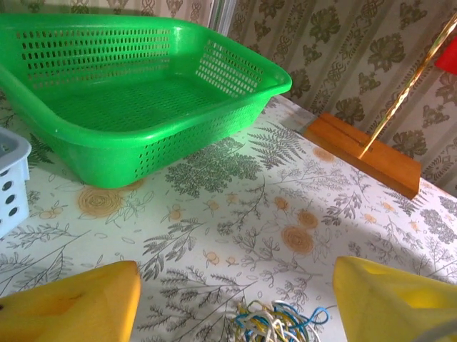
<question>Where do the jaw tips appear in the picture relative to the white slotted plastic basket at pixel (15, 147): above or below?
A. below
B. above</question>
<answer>A</answer>
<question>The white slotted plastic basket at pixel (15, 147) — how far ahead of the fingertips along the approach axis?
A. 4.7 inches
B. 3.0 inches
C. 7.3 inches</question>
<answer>A</answer>
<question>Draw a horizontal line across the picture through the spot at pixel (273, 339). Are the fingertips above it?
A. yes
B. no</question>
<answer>A</answer>
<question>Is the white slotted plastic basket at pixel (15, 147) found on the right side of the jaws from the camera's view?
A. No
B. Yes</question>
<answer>A</answer>
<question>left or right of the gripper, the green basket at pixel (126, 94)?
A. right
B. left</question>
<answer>B</answer>
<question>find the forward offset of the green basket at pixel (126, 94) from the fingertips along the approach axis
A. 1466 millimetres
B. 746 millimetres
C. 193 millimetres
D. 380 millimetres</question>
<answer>D</answer>
